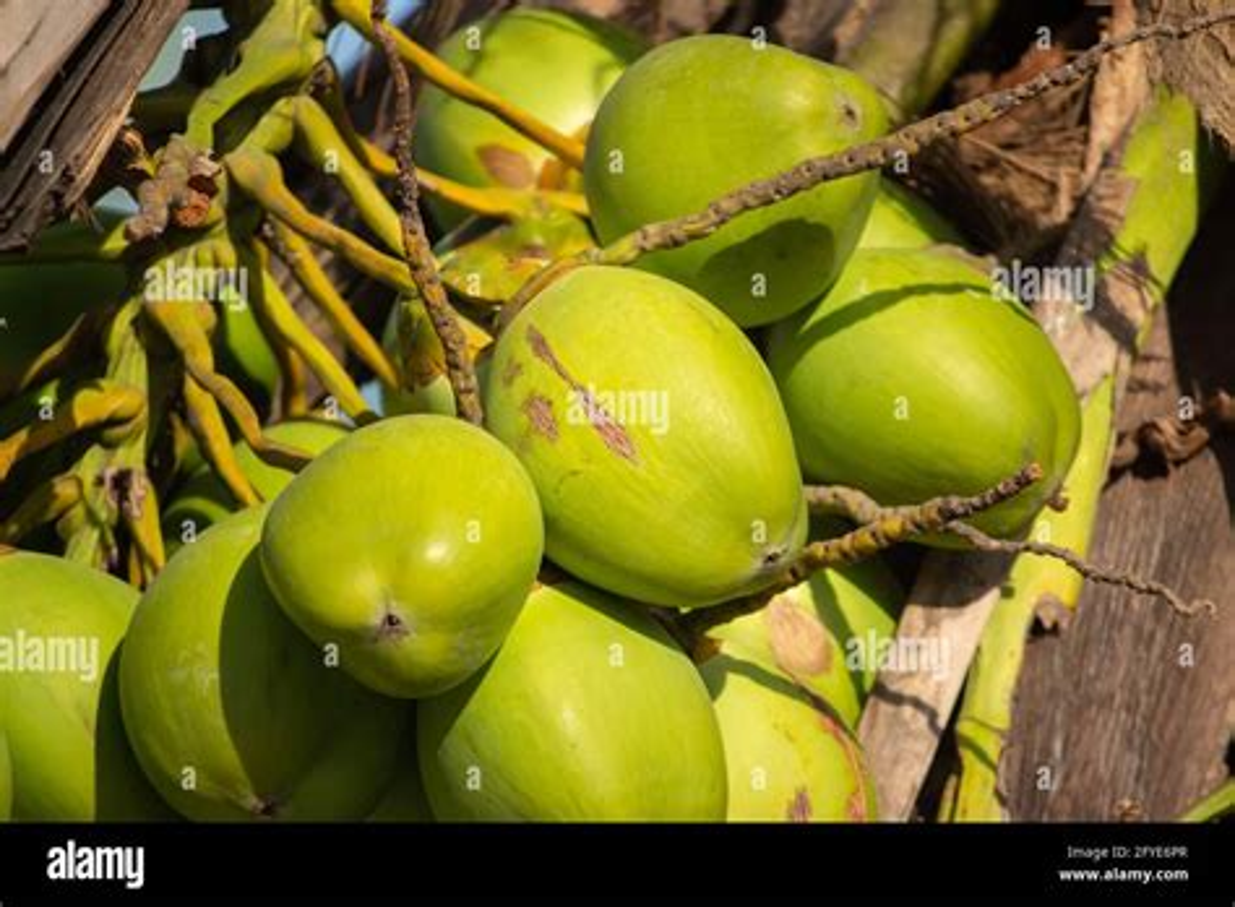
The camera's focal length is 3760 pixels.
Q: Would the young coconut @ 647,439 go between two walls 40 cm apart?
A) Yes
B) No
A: A
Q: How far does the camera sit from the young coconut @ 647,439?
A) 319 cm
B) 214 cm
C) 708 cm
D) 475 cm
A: B
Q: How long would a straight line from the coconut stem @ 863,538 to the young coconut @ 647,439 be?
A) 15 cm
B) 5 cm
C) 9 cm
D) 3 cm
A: A
